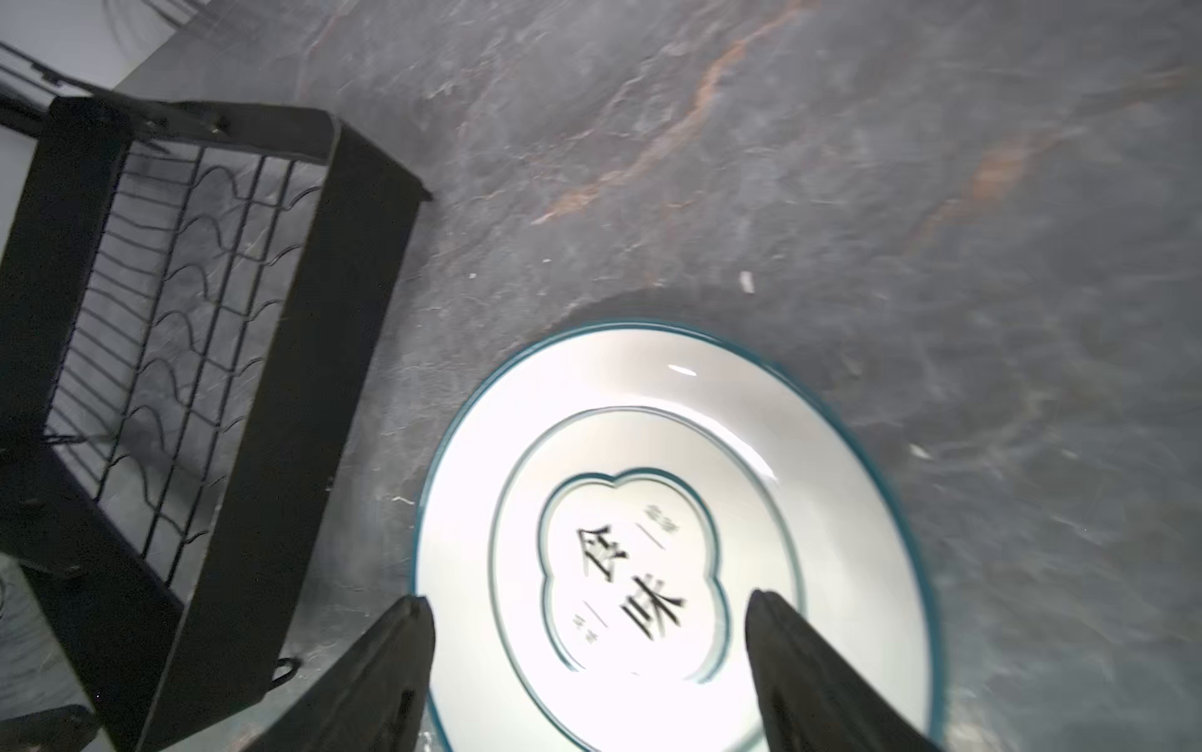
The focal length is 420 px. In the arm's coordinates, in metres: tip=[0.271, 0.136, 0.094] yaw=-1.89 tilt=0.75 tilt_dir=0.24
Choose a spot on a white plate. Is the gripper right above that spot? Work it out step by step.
White plate: at (645, 481)
Where the gripper would land: (674, 538)
Offset right in the image: about -0.012 m
Offset up in the image: about 0.020 m
Image right, in the arm's axes = (cos(yaw), sin(yaw)) = (cos(-1.89), sin(-1.89)) = (-0.314, -0.949)
Image up, in the arm's axes = (-sin(yaw), cos(yaw)) = (0.949, -0.314)
Move = offset right * image right + offset up * image up = -0.012 * (-0.314, -0.949) + 0.020 * (0.949, -0.314) = (0.023, 0.005) m
Goal = tip + move = (0.271, 0.136) + (0.023, 0.005) = (0.294, 0.141) m
Length of the move = sqrt(0.023^2 + 0.005^2) = 0.024 m
Lined up (within 0.02 m)? 0.024 >= 0.02, so no
